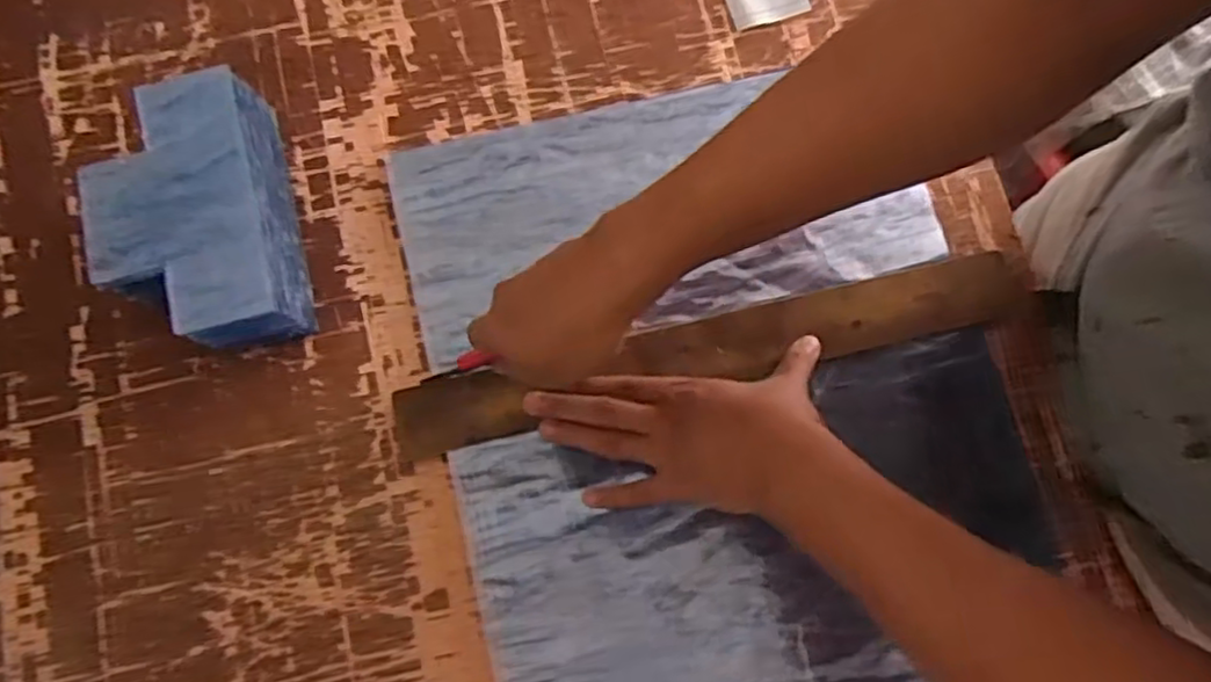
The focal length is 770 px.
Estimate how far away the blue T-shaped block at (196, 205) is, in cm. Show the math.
Opposite edges: (165, 79), (219, 347)
Physical size: about 18.2 cm
Apparent size = sqrt((219 - 165)^2 + (347 - 79)^2) = 273 px
Distance from the camera = focal length * physical size / apparent size = 770 * 18.2 / 273 = 51.3 cm
